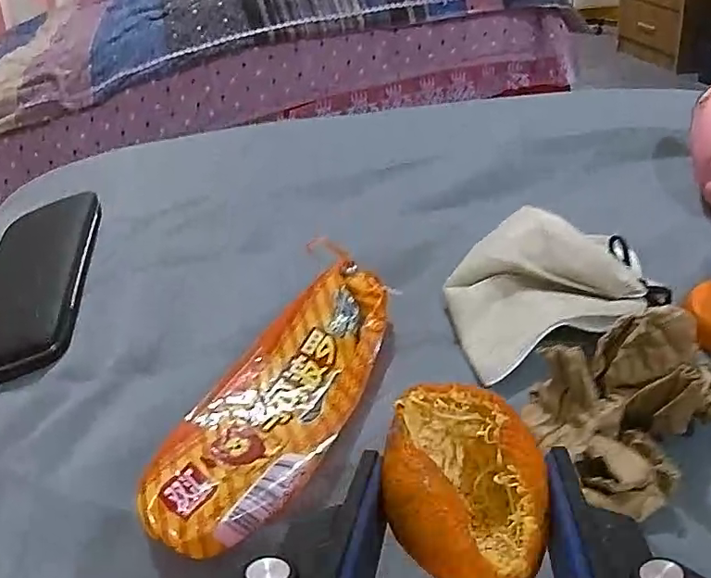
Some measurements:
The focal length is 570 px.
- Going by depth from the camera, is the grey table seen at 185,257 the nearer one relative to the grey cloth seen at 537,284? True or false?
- false
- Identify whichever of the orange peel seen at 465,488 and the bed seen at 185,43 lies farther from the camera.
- the bed
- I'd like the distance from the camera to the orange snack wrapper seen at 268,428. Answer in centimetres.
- 20.8 centimetres
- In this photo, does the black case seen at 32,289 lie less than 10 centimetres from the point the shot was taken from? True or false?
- false
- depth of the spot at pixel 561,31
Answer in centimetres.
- 112.8 centimetres
